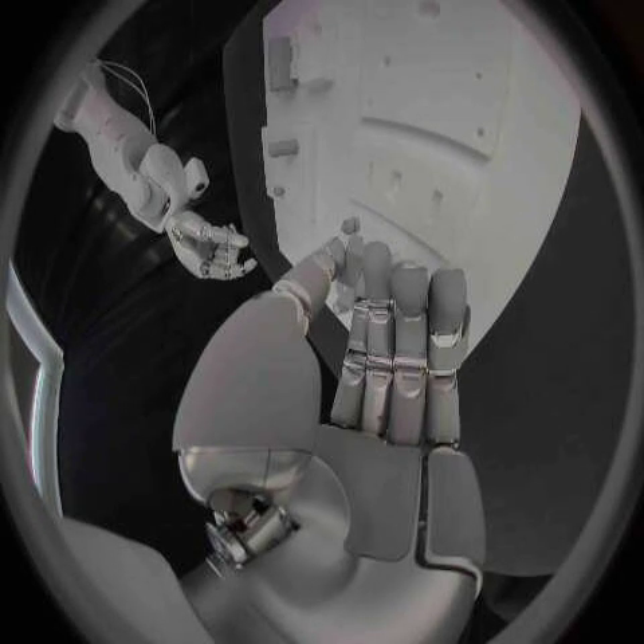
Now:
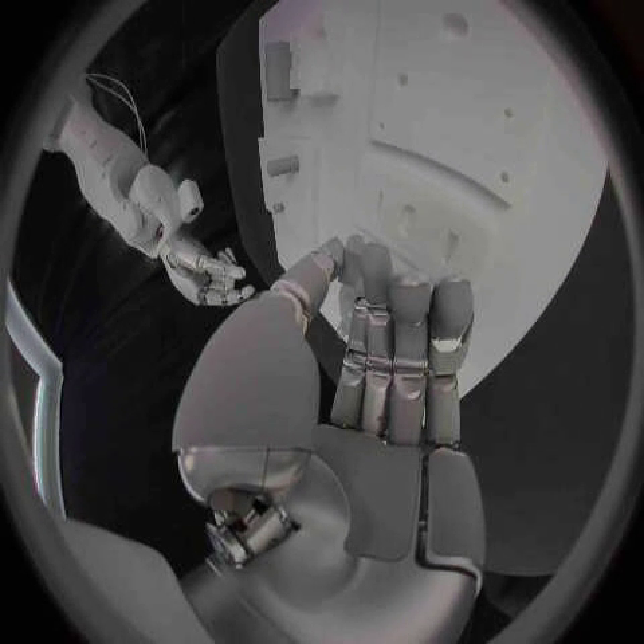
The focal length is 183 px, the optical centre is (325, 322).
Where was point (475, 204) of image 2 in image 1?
[457, 164]
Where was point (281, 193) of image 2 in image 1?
[281, 177]
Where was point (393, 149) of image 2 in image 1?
[382, 123]
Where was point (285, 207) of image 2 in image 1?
[285, 191]
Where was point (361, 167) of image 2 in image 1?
[354, 142]
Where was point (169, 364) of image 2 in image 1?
[170, 353]
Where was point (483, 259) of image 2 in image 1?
[468, 215]
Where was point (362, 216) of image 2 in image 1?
[355, 188]
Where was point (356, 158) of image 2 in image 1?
[349, 136]
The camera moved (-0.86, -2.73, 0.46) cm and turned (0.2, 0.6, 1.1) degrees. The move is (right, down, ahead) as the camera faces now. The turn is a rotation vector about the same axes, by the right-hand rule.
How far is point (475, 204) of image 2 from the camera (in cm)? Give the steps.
Same point in image 1: (457, 164)
Lens distortion: too large to triangulate
Depth ≈ 8.3 cm
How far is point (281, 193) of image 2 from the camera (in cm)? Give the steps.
Same point in image 1: (281, 177)
Lens distortion: too large to triangulate
Depth ≈ 24.7 cm
